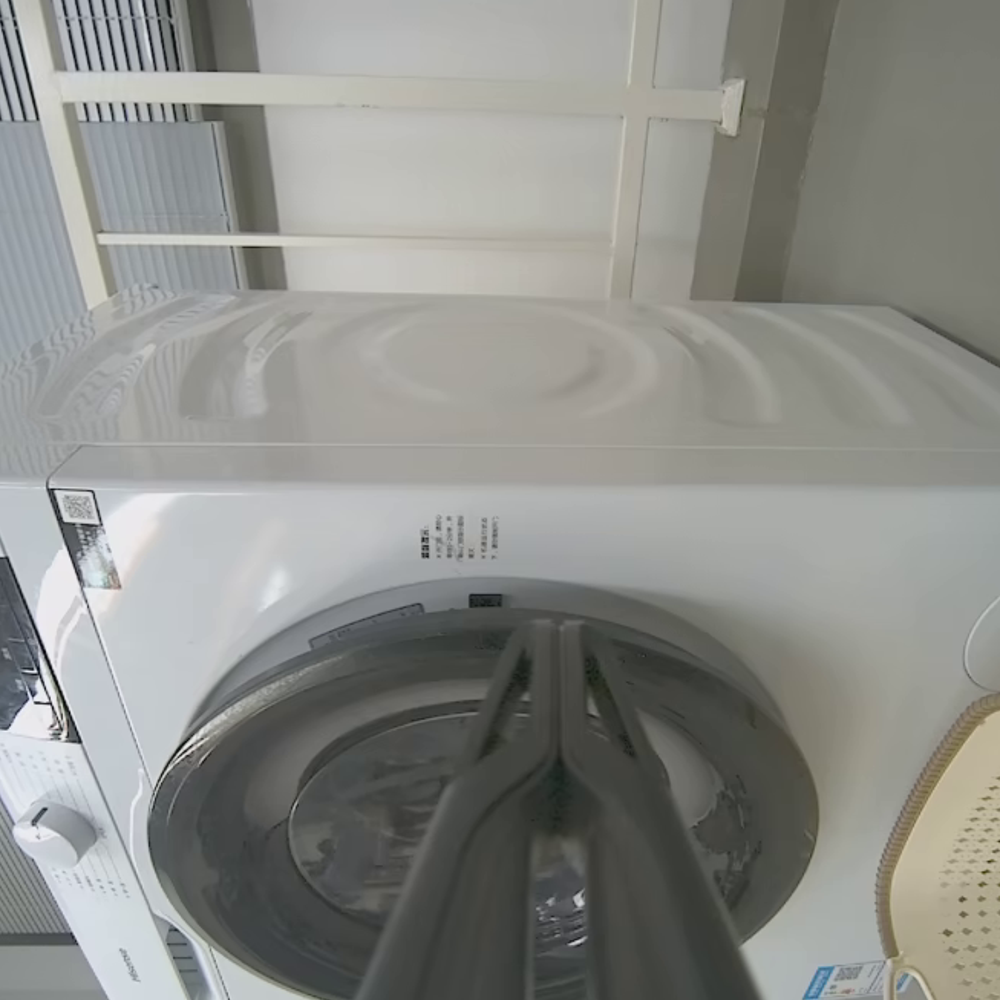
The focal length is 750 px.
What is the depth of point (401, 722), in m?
0.466
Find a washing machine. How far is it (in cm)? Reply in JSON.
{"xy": [233, 524], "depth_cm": 40.9}
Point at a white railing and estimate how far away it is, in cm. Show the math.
Pixel: (628, 98)
Edges: (45, 137), (645, 137)
Span in pixels = 645 - 45 = 600 px
True span ≈ 76.4 cm
Distance = focal length * true span / span in pixels = 750 * 76.4 / 600 = 95.5 cm
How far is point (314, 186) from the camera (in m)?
1.069
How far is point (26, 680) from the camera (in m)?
0.465
